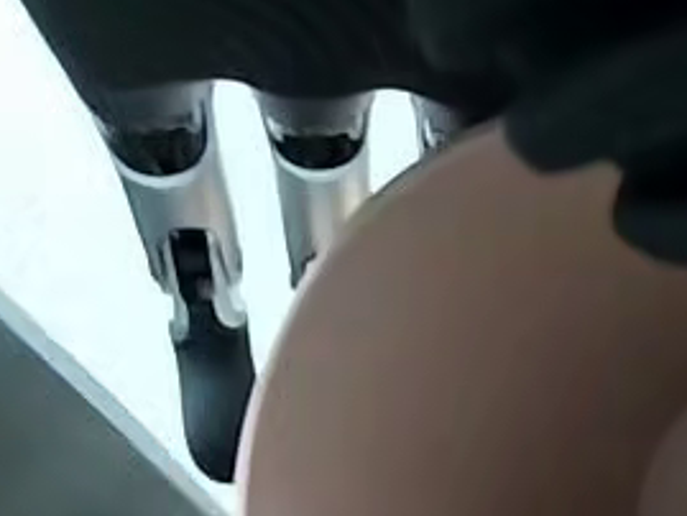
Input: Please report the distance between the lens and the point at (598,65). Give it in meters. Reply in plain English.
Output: The point at (598,65) is at a depth of 0.056 meters.
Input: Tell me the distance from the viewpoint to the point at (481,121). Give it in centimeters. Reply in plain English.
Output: The range from the camera to the point at (481,121) is 10.2 centimeters.
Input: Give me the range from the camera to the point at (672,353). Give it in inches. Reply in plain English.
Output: From the lens, the point at (672,353) is about 5.0 inches away.
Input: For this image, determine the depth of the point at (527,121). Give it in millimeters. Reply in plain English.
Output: The camera sees the point at (527,121) at a depth of 64 millimeters.
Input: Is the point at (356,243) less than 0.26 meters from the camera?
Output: Yes
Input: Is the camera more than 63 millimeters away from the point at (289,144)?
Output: Yes
